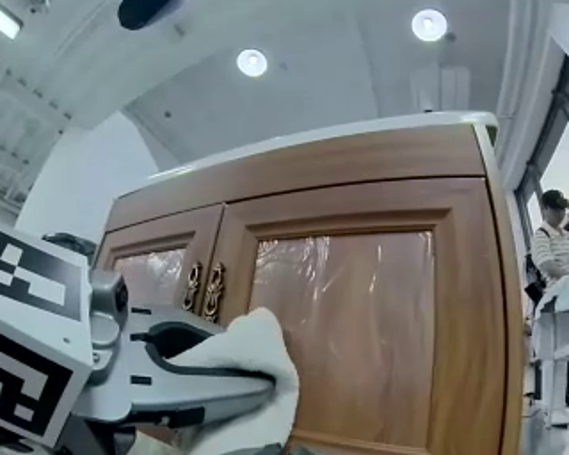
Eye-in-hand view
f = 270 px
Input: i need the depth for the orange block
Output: No orange block visible.
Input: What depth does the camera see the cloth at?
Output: 169 mm.
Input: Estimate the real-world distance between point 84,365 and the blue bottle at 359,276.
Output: Can't see any blue bottle.
